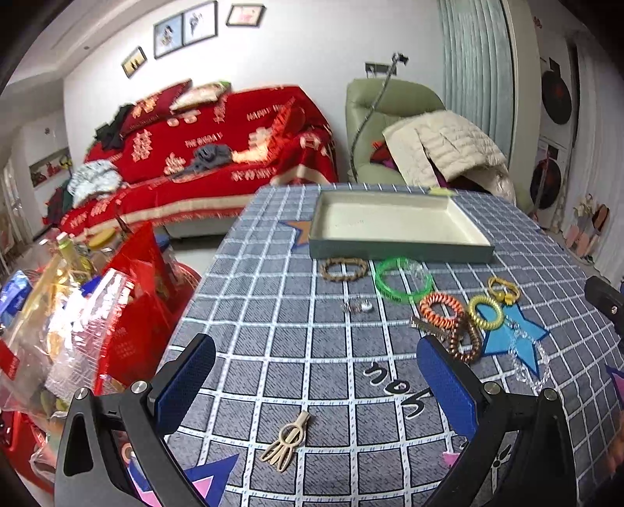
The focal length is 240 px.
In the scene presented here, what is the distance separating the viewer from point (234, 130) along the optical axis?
1.45 metres

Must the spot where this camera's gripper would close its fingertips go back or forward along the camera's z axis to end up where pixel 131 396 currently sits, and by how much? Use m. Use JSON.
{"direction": "back", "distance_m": 0.076}

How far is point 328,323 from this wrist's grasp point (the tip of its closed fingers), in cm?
12.3

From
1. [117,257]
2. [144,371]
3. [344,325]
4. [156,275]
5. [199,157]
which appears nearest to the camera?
[344,325]

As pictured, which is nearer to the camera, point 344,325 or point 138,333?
point 344,325

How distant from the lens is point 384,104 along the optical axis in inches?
46.66

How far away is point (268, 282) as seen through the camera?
0.31m

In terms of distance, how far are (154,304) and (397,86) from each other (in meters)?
1.68

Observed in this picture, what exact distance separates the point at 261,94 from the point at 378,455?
1.90 metres

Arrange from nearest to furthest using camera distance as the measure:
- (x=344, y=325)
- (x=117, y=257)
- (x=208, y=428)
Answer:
(x=208, y=428), (x=344, y=325), (x=117, y=257)

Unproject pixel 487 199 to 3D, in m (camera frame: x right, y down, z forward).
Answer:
(0.508, -0.197, 0.555)

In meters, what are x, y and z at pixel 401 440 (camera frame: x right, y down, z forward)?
(0.068, 0.136, 0.144)

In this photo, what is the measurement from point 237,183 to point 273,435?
1.16 meters

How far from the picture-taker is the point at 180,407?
0.217 feet

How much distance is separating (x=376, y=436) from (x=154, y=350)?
351 millimetres

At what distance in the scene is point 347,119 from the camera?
1.25m

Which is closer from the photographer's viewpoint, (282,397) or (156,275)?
(282,397)

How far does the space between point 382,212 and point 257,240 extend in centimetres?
25.0

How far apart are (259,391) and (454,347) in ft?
0.62

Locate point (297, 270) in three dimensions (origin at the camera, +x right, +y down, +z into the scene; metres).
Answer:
(-0.024, 0.005, 0.325)

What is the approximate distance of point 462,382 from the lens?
66 millimetres

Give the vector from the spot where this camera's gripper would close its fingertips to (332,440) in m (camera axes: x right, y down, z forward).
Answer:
(0.013, 0.099, 0.020)

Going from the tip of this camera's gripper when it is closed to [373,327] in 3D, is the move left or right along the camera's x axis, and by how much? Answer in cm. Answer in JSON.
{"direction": "right", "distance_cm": 6.2}

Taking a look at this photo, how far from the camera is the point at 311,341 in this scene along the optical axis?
23.2 cm

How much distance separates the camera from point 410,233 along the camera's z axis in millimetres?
392

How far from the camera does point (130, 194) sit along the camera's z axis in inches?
46.51

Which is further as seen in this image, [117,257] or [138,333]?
[117,257]
